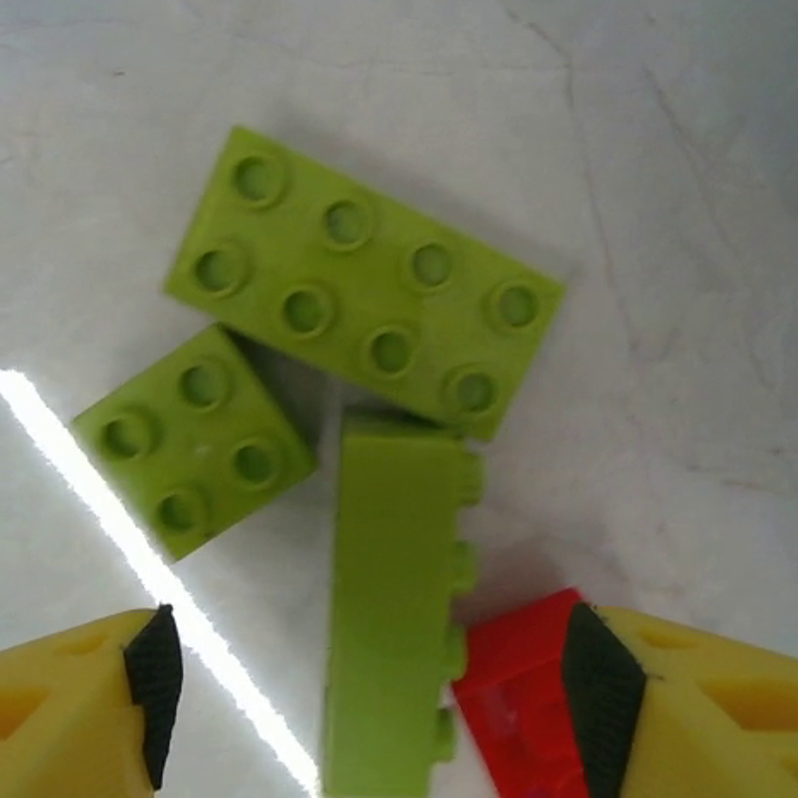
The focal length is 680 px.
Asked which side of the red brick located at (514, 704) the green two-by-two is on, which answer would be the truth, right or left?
Left

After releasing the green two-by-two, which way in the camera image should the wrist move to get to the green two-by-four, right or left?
Right

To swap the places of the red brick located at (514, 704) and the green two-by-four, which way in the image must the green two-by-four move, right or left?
Right

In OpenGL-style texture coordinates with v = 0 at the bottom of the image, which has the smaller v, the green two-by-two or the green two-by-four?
The green two-by-two

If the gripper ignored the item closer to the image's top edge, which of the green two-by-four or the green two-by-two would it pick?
The green two-by-two

